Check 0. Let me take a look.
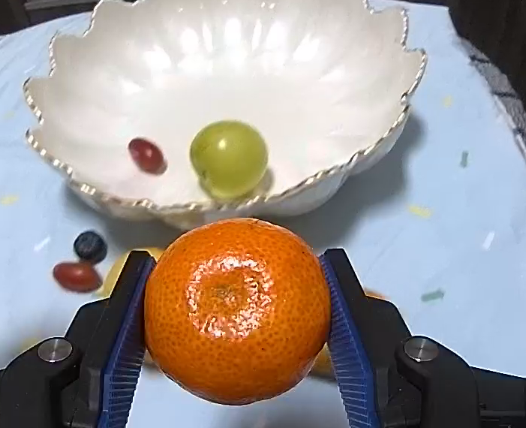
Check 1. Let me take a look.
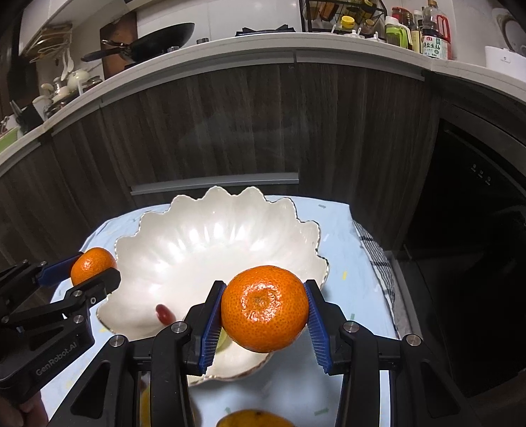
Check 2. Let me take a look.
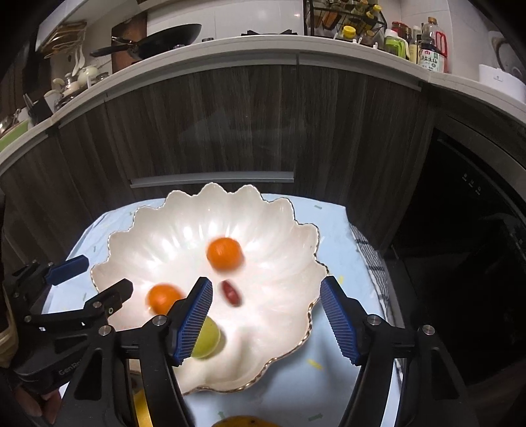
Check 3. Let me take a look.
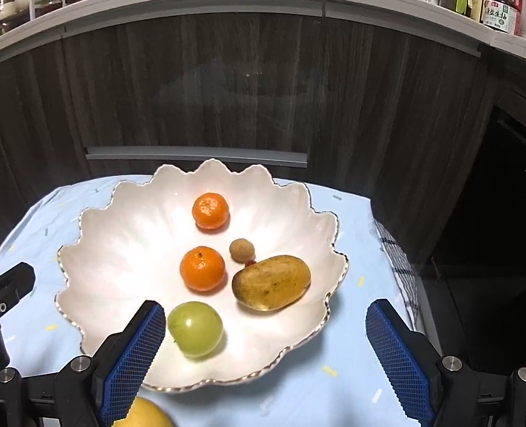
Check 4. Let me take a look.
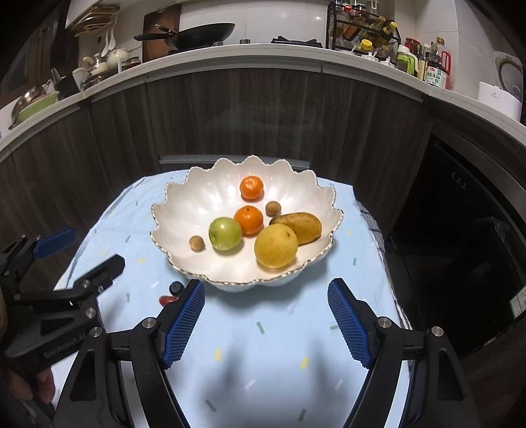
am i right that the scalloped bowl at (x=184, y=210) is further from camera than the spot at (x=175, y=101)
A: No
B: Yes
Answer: A
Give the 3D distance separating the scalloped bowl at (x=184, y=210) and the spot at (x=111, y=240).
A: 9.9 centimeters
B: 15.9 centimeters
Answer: B
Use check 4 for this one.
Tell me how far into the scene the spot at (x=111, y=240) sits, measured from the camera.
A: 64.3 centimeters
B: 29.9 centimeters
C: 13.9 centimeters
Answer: B
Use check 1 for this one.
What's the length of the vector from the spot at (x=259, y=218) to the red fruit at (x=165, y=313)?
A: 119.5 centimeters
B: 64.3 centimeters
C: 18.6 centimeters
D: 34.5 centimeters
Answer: C
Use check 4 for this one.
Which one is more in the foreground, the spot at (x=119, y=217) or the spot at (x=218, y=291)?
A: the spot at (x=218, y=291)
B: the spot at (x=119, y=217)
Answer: A
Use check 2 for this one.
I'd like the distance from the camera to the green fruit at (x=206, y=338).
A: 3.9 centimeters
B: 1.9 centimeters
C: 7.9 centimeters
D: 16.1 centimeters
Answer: D
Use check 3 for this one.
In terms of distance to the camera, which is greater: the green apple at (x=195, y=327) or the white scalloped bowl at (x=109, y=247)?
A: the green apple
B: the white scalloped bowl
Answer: B
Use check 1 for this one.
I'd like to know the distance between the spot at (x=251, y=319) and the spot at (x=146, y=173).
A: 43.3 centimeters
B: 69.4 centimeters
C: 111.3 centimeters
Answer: B
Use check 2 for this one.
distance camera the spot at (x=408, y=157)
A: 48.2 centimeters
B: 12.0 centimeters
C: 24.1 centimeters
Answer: A
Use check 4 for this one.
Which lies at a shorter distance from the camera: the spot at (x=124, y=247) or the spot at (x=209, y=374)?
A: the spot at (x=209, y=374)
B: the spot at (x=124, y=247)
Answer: A
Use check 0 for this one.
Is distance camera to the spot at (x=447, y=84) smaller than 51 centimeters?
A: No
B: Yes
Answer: B
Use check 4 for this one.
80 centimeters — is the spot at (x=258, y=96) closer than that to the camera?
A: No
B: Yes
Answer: B
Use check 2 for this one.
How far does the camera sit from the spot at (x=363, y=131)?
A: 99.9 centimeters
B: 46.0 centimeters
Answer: B
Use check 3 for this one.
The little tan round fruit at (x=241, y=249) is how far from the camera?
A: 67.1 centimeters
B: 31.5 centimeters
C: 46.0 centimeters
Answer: B
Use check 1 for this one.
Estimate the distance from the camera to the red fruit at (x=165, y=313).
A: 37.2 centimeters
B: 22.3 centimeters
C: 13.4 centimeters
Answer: B
